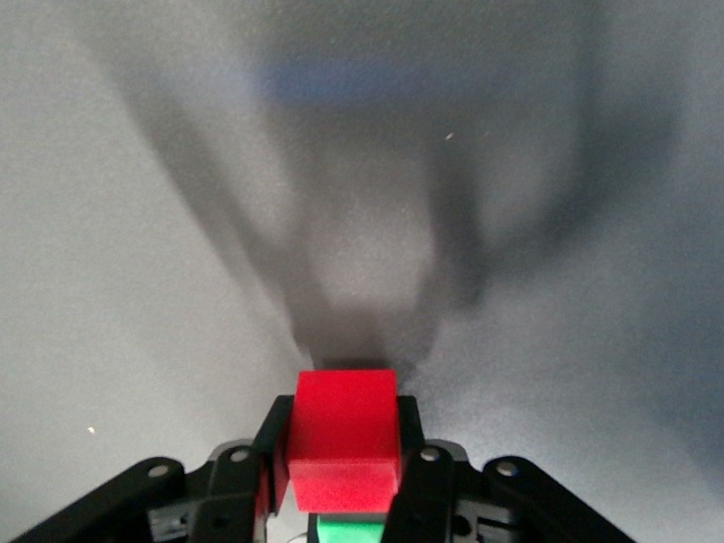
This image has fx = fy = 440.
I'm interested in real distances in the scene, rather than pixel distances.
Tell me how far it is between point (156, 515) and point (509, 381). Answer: 128 mm
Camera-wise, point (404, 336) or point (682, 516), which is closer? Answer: point (404, 336)
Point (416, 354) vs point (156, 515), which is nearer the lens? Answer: point (156, 515)
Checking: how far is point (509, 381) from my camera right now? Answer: 172 mm
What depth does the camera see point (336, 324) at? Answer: 157 mm
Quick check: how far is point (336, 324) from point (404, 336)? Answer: 25 mm
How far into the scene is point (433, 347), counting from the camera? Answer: 162 mm
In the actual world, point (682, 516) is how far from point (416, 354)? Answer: 192 mm
